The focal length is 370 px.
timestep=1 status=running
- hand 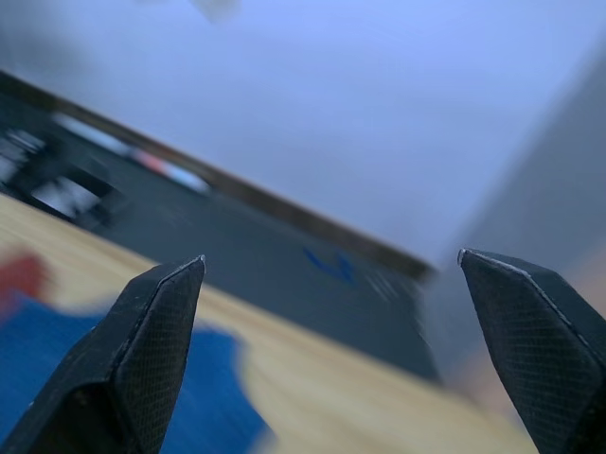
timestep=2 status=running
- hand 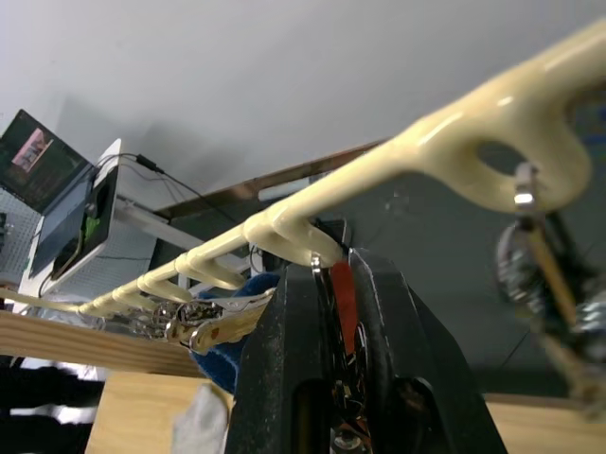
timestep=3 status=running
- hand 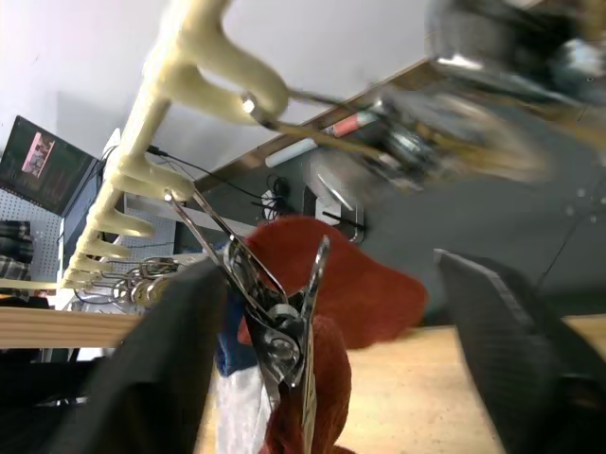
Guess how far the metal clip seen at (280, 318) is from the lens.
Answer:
96 mm
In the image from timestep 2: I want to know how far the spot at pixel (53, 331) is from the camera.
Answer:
452 mm
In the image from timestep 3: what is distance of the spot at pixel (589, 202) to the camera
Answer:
746 mm
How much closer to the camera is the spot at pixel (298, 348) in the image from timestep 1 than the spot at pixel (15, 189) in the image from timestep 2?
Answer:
974 mm
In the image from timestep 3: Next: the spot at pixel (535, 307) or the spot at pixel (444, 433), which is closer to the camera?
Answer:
the spot at pixel (535, 307)
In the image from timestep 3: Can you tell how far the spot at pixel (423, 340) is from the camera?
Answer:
293 mm
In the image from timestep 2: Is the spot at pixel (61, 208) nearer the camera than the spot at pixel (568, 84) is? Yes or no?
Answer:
no
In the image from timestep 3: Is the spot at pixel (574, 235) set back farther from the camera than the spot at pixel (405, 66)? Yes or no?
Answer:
no
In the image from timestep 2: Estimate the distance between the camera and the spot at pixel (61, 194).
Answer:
1216 mm
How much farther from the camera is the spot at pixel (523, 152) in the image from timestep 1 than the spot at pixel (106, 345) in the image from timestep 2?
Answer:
365 mm
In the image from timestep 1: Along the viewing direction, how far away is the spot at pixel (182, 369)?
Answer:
85 mm
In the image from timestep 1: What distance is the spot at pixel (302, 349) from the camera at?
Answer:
253 mm
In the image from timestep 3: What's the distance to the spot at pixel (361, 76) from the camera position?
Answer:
1015 mm
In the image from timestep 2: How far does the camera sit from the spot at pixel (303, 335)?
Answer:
65 mm
